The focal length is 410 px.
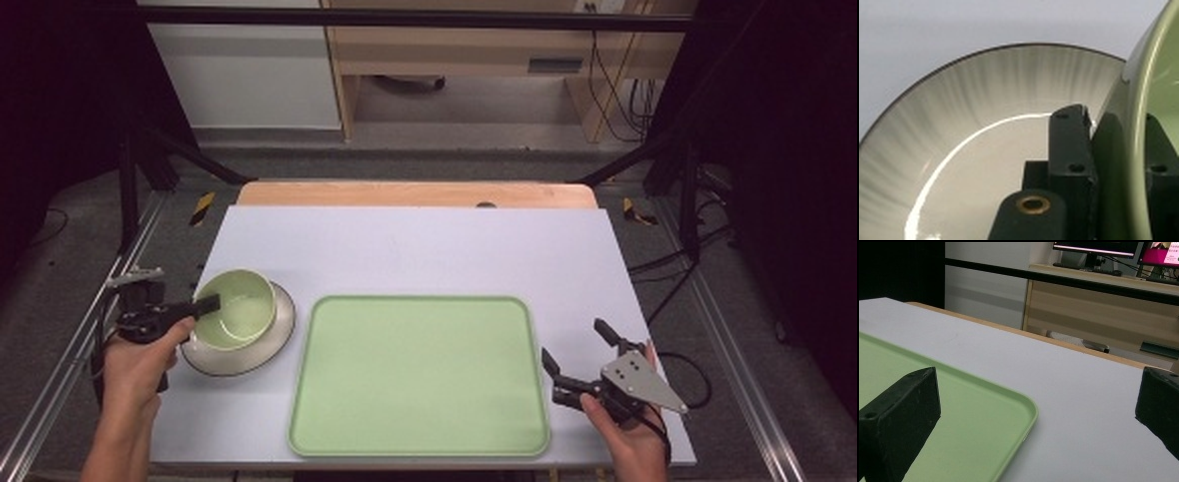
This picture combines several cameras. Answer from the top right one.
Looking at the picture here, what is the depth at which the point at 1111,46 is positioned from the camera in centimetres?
25.0

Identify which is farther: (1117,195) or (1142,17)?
(1142,17)

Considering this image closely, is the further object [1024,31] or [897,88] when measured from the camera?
[1024,31]

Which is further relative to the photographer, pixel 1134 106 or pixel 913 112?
pixel 913 112

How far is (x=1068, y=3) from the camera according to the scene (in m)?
0.261

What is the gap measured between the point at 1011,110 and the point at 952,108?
0.098 ft

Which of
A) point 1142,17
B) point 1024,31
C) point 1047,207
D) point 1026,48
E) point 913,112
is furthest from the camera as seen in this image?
point 1142,17

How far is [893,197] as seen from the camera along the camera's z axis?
16.2 cm

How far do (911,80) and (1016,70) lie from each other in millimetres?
53

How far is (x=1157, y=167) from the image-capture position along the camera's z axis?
0.078 meters

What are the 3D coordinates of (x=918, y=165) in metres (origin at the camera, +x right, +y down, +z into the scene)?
(-0.041, 0.019, 0.173)

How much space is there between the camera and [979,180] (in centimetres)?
18.2

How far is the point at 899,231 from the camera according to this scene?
0.528ft

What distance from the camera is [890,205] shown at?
0.160 meters

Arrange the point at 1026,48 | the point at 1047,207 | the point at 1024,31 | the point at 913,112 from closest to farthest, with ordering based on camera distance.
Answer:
the point at 1047,207 → the point at 913,112 → the point at 1026,48 → the point at 1024,31

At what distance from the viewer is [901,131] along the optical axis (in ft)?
0.547

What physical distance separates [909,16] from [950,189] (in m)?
0.104

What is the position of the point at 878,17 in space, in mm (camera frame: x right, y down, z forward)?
(-73, -54, 223)

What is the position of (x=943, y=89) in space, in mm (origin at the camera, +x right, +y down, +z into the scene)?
(-32, -13, 179)

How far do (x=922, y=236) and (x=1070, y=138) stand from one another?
0.319 feet

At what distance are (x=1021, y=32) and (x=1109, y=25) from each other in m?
0.061

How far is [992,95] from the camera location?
0.194 meters

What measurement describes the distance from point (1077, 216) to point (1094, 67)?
137mm
